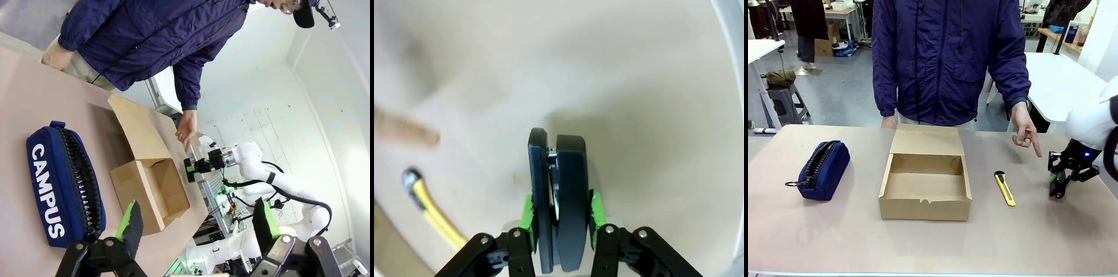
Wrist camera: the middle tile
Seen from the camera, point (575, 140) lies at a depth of 13.6cm.
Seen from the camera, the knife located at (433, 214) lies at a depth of 21.6cm.
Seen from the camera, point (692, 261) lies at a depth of 21.5cm.
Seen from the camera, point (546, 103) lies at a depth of 16.8cm.
